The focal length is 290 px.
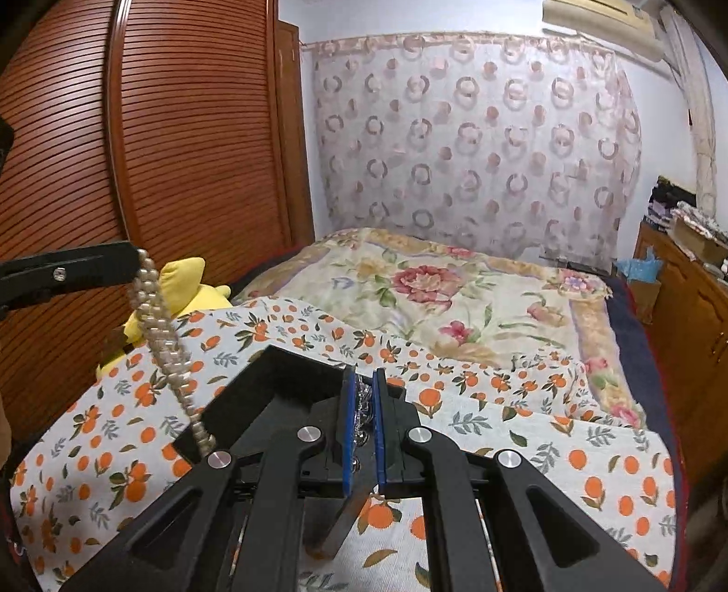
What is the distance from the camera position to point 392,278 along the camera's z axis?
3.500ft

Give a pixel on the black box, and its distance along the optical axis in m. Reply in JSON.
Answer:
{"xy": [276, 389], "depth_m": 0.257}

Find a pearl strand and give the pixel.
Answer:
(167, 347)

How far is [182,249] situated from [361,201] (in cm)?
152.6

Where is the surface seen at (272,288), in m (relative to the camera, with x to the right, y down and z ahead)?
(-0.308, -0.026, 0.933)

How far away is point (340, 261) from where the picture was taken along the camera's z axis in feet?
3.705

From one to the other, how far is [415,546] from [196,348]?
33.4cm

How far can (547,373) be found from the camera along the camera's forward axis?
0.504 meters

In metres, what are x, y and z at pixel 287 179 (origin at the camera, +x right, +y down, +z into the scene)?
(-0.342, -0.527, 1.193)

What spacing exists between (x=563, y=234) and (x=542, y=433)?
185.2 centimetres

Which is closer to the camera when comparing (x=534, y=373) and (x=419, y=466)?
(x=419, y=466)

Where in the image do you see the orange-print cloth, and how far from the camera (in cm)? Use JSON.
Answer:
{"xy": [528, 440], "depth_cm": 19.7}

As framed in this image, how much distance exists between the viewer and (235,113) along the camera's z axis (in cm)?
83.9

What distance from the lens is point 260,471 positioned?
0.060m

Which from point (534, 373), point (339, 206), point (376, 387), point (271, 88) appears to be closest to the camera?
point (376, 387)

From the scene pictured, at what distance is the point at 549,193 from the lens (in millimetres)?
1480

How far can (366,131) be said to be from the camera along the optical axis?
180.0 cm

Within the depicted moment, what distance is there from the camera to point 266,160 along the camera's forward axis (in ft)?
3.481

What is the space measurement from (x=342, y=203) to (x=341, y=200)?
0.90 inches

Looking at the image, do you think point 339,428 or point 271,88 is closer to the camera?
point 339,428
